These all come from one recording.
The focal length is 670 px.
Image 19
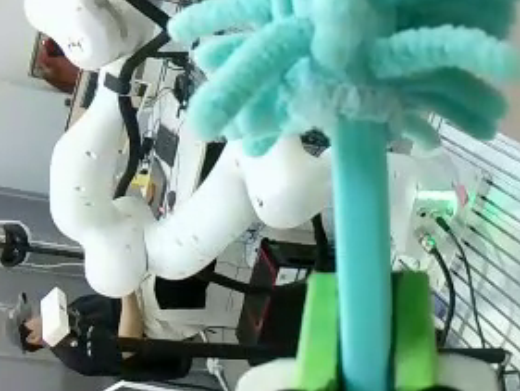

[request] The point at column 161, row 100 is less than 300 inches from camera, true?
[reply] Yes.
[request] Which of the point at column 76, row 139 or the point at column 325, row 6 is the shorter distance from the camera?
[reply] The point at column 325, row 6.
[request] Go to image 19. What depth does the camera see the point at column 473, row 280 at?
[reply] 43.6 inches.
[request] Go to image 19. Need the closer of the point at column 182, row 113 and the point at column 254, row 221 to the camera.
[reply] The point at column 254, row 221.
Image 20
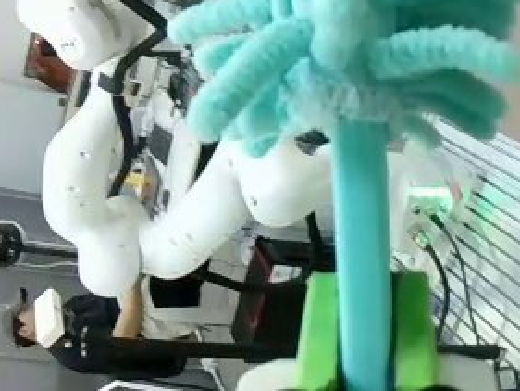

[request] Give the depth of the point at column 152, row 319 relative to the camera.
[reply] 116.3 inches.
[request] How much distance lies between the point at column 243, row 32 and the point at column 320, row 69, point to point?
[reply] 0.7 inches.
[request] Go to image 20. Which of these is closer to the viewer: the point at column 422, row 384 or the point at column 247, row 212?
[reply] The point at column 422, row 384.
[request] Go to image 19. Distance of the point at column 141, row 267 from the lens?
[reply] 45.5 inches.
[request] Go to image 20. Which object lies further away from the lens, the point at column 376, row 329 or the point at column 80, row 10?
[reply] The point at column 80, row 10.
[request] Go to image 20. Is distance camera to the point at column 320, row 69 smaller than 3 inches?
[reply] No.
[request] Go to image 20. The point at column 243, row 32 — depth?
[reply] 4.6 inches.
